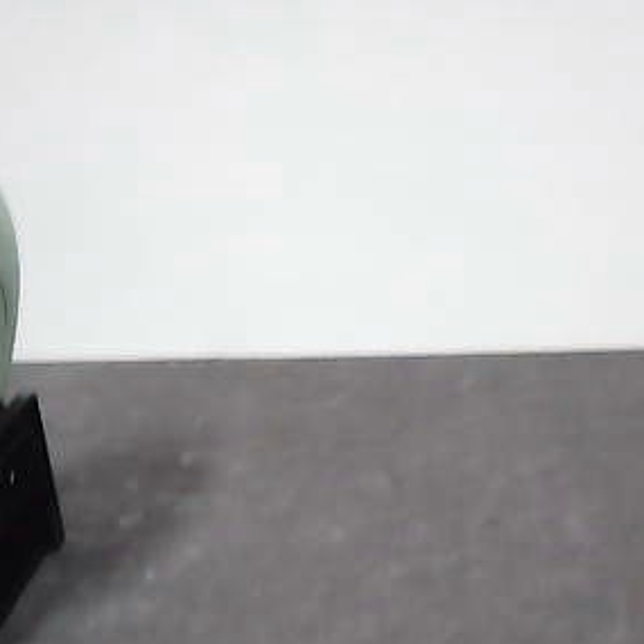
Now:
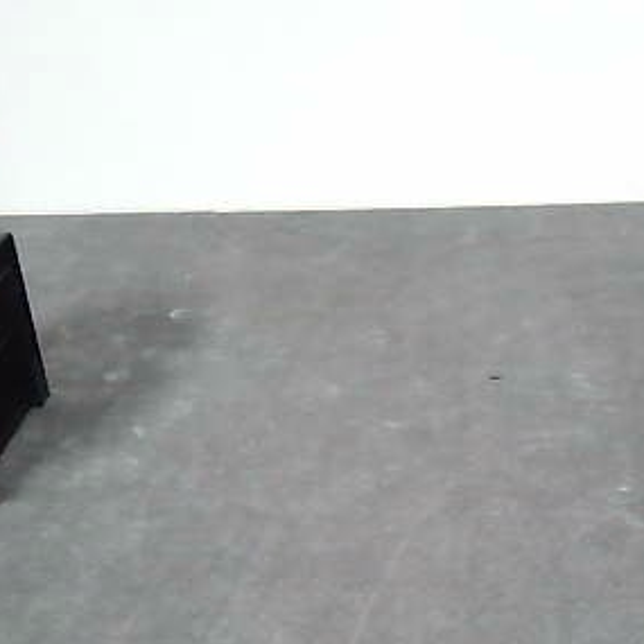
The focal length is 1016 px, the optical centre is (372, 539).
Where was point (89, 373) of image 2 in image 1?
[104, 517]
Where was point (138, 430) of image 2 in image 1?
[150, 574]
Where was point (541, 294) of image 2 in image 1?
[536, 440]
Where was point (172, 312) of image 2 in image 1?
[184, 457]
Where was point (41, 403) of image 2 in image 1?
[58, 547]
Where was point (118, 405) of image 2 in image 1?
[131, 549]
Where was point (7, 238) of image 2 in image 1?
[31, 398]
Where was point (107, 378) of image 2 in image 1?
[121, 522]
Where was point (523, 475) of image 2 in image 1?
[520, 620]
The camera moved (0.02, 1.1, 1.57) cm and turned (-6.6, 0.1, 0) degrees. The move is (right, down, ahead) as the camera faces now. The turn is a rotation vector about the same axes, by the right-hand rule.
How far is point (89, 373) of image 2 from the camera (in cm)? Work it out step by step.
Same point in image 1: (104, 517)
Lens distortion: small
Corrected for the turn = (104, 517) rotated by (6.6, -0.1, 0) degrees = (100, 399)
Shift in y = 399 - 373 = 26 px
Pixels from centre = 399 - 539 = -140 px
Depth = (focal length × move down - pixels from centre × move ahead) / shift = (1016 × 1.1 - (-140) × 1.57) / 26 = (1117.6 - (-219.8)) / 26 = 1337.4 / 26 = 51.4 cm
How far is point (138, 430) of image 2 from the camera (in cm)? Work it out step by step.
Same point in image 1: (150, 574)
Lens distortion: small
Corrected for the turn = (150, 574) rotated by (6.6, -0.1, 0) degrees = (148, 457)
Shift in y = 457 - 430 = 27 px
Pixels from centre = 457 - 539 = -82 px
Depth = (focal length × move down - pixels from centre × move ahead) / shift = (1016 × 1.1 - (-82) × 1.57) / 27 = (1117.6 - (-128.74)) / 27 = 1246.34 / 27 = 46.2 cm
